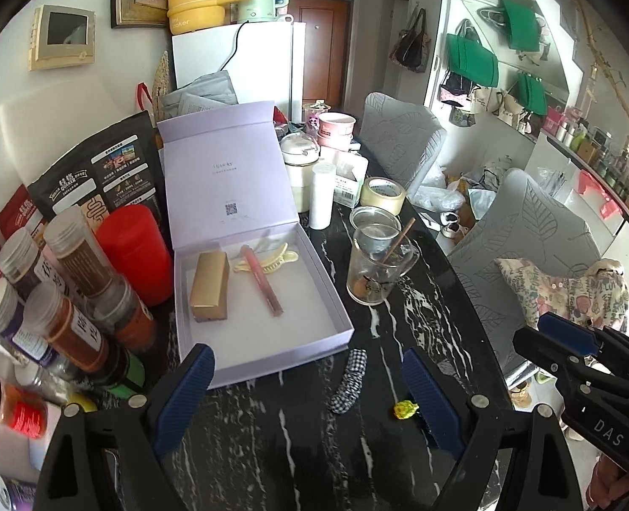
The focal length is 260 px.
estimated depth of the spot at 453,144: 190.6 cm
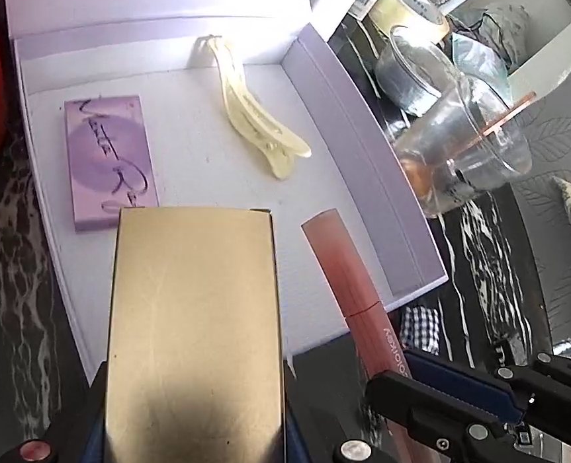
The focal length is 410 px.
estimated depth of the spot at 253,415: 9.1 cm
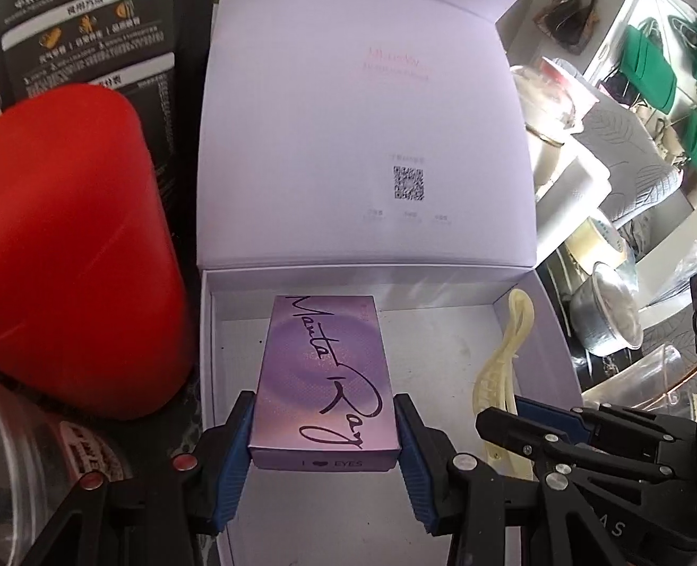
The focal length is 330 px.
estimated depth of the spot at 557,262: 33.3 cm
